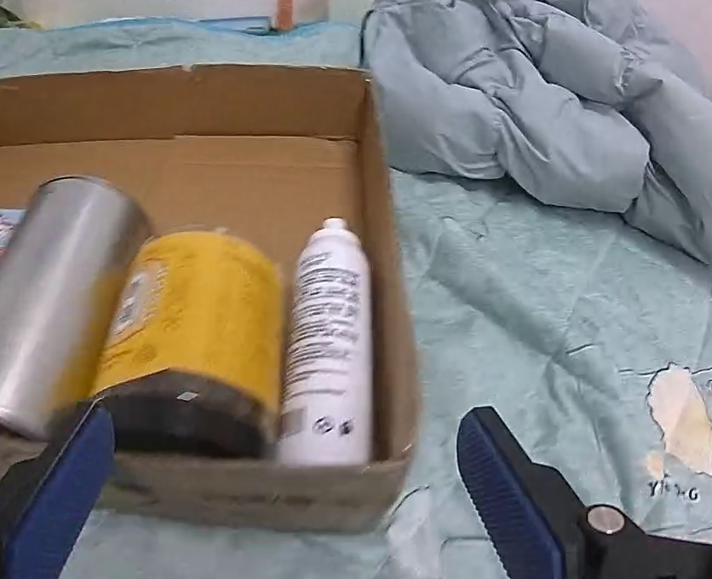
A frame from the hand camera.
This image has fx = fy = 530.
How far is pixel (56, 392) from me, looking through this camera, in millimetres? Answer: 194 millimetres
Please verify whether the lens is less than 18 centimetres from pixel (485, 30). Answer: No
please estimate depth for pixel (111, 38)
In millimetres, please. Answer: 688 millimetres
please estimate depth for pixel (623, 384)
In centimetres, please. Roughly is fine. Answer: 30 centimetres
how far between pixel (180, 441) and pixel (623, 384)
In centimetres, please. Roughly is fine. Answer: 26 centimetres
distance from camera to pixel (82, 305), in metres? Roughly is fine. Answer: 0.22 metres
